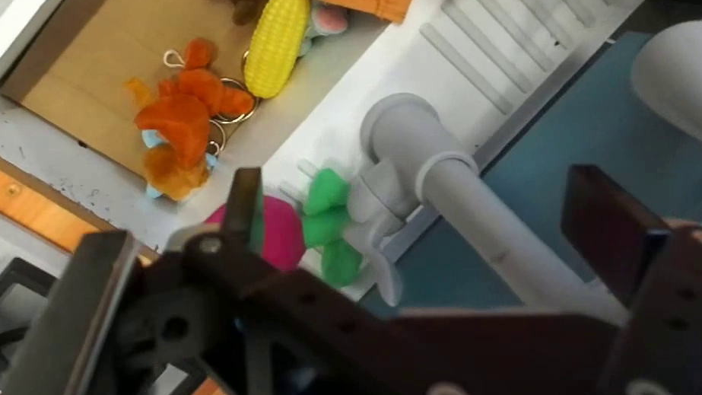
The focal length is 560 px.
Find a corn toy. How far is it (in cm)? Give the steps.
Location: (277, 42)
Edge pixels: (253, 31), (301, 48)
Apparent span = √((301 − 253)² + (48 − 31)²) = 51 px
Real span ≈ 3.4 cm
Depth = focal length × real span ÷ apparent span = 560 × 3.4 ÷ 51 = 37.3 cm
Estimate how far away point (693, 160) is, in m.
0.21
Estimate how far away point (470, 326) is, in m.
0.09
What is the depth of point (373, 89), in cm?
33.6
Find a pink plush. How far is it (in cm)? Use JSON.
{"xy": [284, 234], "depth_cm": 32.1}
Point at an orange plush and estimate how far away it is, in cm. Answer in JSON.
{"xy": [184, 114], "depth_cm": 35.9}
